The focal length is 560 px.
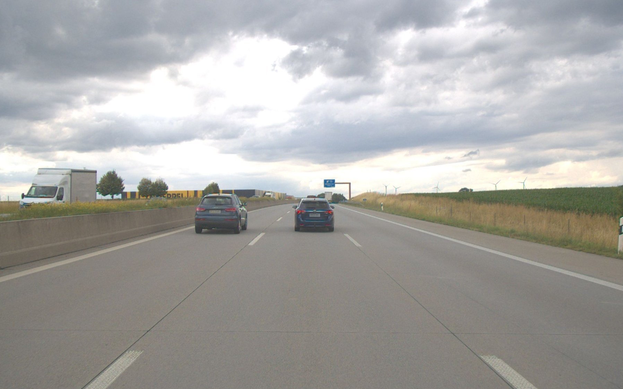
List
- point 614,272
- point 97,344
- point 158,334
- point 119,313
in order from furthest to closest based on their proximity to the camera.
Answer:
1. point 614,272
2. point 119,313
3. point 158,334
4. point 97,344

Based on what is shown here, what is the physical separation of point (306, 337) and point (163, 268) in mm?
6411

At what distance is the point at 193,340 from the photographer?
5.92 m

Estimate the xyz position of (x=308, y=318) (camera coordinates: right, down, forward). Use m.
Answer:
(-0.04, 1.49, 7.08)

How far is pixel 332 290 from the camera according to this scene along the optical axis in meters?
9.31

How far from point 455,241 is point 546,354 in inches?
569

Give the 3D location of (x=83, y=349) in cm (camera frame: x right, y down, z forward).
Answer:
(-226, 147, 558)

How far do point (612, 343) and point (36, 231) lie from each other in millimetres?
11988

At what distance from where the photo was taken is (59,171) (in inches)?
1511

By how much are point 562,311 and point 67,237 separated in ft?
39.6

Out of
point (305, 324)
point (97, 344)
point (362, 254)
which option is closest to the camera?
point (97, 344)

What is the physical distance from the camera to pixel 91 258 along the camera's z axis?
13574 millimetres

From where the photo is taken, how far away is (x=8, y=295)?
845cm

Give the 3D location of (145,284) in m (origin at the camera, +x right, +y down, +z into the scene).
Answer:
(-2.85, 1.46, 9.62)

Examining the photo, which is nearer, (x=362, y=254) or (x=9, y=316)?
(x=9, y=316)

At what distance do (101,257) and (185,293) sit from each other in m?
5.90

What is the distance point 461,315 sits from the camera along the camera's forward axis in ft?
24.0

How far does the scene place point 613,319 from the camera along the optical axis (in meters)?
7.18

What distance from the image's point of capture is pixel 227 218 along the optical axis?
2036 centimetres

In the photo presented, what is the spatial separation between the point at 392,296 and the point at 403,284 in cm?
139

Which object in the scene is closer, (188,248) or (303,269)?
(303,269)

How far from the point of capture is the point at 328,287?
9454mm
